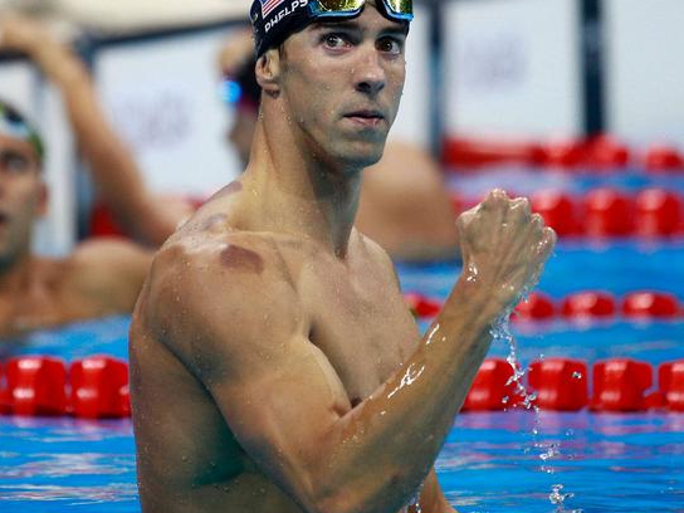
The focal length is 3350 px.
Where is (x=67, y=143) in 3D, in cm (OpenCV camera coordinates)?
(-121, -49, 1474)

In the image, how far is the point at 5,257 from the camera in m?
12.1

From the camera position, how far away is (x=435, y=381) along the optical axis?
15.5 feet

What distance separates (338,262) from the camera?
562 centimetres

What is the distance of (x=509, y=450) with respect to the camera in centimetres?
828

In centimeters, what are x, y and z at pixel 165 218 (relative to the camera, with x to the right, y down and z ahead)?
(-71, -15, 1347)

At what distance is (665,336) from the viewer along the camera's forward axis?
1202 cm

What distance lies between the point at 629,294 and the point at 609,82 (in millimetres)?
6353

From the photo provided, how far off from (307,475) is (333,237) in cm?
92

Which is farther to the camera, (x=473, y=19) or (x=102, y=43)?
(x=473, y=19)

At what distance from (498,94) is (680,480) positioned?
488 inches

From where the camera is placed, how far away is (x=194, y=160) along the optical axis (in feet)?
54.4

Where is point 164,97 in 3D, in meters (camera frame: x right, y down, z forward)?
(-0.88, -0.78, 16.51)

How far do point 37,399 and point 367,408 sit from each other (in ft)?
16.6

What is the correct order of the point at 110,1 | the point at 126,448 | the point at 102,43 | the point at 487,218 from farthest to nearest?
the point at 110,1 → the point at 102,43 → the point at 126,448 → the point at 487,218

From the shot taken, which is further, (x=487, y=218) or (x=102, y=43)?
(x=102, y=43)

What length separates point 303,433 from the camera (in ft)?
15.8

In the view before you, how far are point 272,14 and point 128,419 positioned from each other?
13.8ft

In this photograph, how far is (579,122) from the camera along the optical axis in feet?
64.7

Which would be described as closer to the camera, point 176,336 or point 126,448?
point 176,336

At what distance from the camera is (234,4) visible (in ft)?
78.5

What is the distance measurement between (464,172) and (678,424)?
10.9m

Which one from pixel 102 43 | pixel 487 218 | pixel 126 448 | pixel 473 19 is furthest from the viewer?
pixel 473 19
